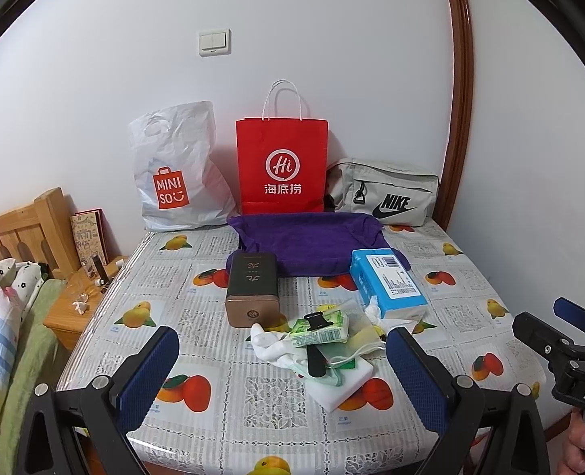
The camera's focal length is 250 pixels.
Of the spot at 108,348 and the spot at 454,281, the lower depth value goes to the spot at 108,348.
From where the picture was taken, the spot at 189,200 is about 0.555 metres away.
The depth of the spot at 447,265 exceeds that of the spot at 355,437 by 0.321 metres.
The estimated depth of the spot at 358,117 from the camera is 0.684 metres.
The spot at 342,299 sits 0.438 metres from the camera.
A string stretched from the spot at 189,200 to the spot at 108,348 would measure 0.379 metres.
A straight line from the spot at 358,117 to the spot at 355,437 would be 0.777 metres long.
